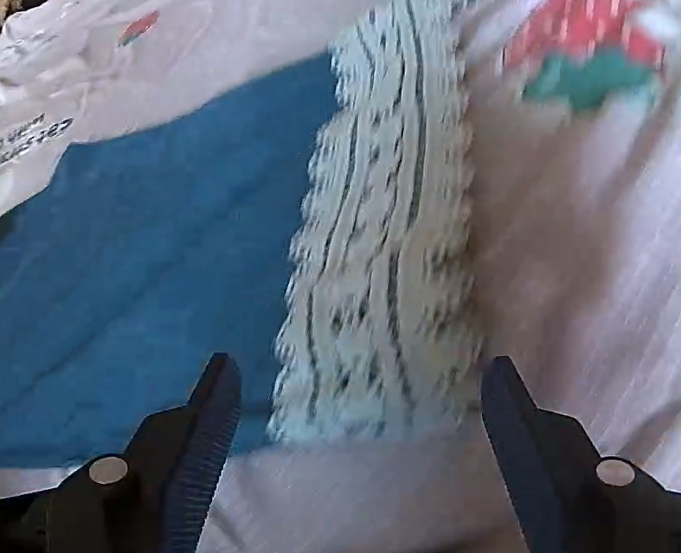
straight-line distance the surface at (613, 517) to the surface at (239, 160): 9.3 in.
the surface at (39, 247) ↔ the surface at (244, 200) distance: 6.4 in.
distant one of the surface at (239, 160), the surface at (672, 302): The surface at (239, 160).
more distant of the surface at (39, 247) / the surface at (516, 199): The surface at (39, 247).
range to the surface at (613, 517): 2.5 in.
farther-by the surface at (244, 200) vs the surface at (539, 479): 6.5 in.
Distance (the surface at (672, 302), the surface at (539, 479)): 3.7 in.
